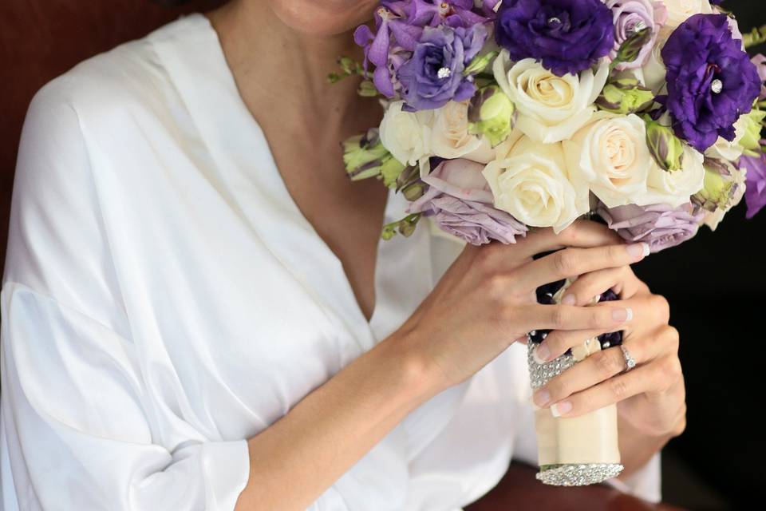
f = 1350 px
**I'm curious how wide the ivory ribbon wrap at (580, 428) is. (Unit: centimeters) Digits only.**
5.5

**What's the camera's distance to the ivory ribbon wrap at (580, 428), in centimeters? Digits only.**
92.7

